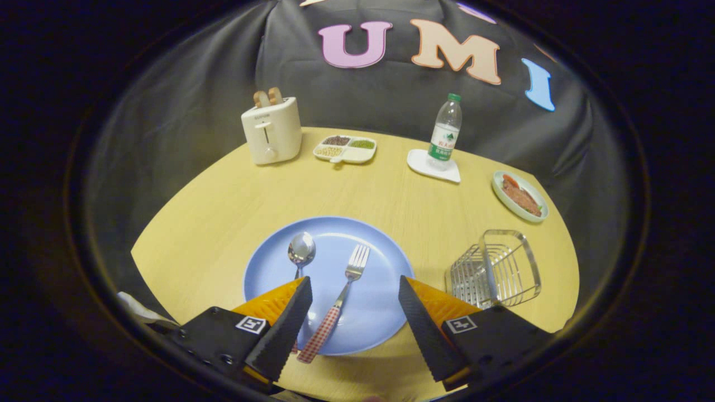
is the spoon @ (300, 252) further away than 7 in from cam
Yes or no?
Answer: yes
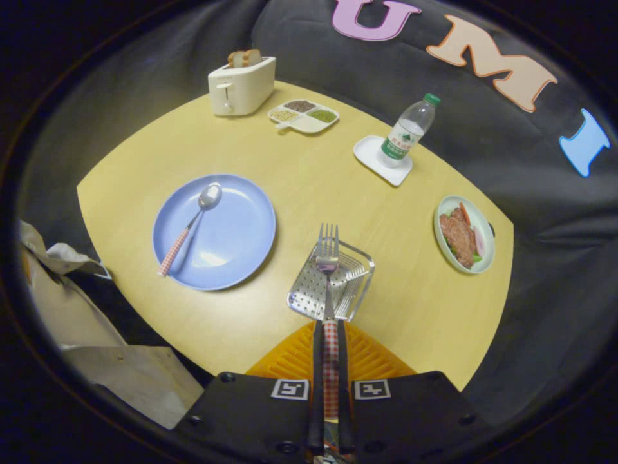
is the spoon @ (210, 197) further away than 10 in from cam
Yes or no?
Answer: yes
